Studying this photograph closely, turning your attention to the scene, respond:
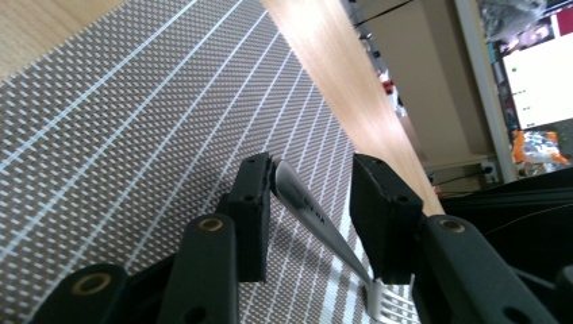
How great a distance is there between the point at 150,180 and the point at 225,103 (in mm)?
47

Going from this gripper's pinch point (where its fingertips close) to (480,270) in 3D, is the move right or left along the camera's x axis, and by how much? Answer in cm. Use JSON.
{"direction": "right", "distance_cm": 2.6}

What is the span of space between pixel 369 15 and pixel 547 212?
114.4 centimetres

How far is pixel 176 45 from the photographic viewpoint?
0.365ft

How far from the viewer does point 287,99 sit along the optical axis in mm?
162

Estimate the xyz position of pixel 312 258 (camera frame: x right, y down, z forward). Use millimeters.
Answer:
(14, 50, 153)

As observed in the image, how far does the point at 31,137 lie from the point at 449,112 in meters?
1.79

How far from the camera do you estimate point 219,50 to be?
12.8cm

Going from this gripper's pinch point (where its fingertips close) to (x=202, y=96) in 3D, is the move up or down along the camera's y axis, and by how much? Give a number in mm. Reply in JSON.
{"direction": "up", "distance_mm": 34}

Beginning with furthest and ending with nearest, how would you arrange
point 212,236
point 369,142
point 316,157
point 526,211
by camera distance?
point 526,211 → point 369,142 → point 316,157 → point 212,236

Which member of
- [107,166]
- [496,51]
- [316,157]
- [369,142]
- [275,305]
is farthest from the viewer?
[496,51]

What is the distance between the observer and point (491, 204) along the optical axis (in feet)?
4.33

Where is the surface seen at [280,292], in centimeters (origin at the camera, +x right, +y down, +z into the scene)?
(-0.3, 5.8, 13.0)

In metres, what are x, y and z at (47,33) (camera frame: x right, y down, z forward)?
(-0.065, -0.035, 0.079)

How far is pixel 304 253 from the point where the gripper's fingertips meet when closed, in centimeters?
5.2

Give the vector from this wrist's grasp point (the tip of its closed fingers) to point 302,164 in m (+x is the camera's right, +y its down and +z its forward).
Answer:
(-0.001, -0.006, 0.048)

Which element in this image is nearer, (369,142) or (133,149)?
(133,149)

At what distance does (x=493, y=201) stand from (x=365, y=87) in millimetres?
1392

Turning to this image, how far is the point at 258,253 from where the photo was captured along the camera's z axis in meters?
0.07

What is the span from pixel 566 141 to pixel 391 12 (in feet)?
4.86

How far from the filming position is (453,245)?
6.1 cm

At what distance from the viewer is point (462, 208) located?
1389 millimetres

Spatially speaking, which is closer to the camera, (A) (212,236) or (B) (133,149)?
(A) (212,236)

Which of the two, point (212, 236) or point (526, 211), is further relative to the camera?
point (526, 211)

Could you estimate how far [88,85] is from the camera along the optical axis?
0.08 m

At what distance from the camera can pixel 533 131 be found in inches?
73.08

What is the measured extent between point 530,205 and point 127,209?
5.202 ft
